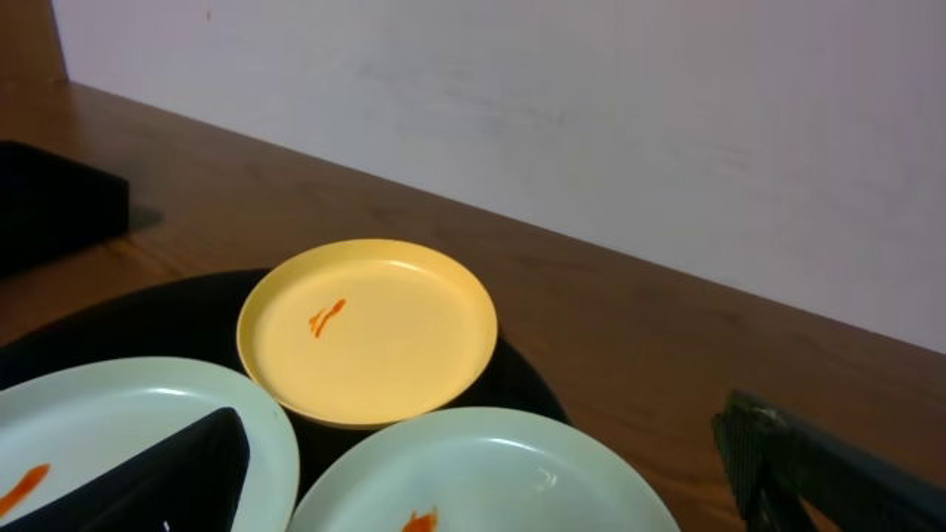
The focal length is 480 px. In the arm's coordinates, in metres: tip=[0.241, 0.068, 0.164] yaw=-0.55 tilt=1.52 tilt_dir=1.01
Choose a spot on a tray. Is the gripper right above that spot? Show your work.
Tray: pixel (172, 319)
Spot straight below the gripper: below the image
Gap right in the image ≈ -0.197 m
Gap up in the image ≈ 0.222 m
Image right, in the arm's axes = (cos(yaw), sin(yaw)) = (cos(-0.55), sin(-0.55)) = (0.853, -0.523)
Image up, in the arm's axes = (-sin(yaw), cos(yaw)) = (0.523, 0.853)
Move = gap right × image right + gap up × image up = -0.197 × (0.853, -0.523) + 0.222 × (0.523, 0.853) = (-0.052, 0.292) m
New position = tip + move = (0.241, 0.068) + (-0.052, 0.292) = (0.189, 0.360) m
Distance to move = √((-0.052)² + 0.292²) = 0.297 m
Lined up (within 0.02 m)? 0.297 ≥ 0.02, so no
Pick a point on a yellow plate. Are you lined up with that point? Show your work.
Yellow plate: pixel (365, 364)
Spot straight below the gripper: below the image
Gap right in the image ≈ -0.049 m
Gap up in the image ≈ 0.194 m
Image right, in the arm's axes = (cos(yaw), sin(yaw)) = (cos(-0.55), sin(-0.55)) = (0.853, -0.523)
Image up, in the arm's axes = (-sin(yaw), cos(yaw)) = (0.523, 0.853)
Move = gap right × image right + gap up × image up = -0.049 × (0.853, -0.523) + 0.194 × (0.523, 0.853) = (0.060, 0.191) m
New position = tip + move = (0.241, 0.068) + (0.060, 0.191) = (0.301, 0.259) m
Distance to move = √(0.060² + 0.191²) = 0.200 m
Lined up (within 0.02 m)? 0.200 ≥ 0.02, so no
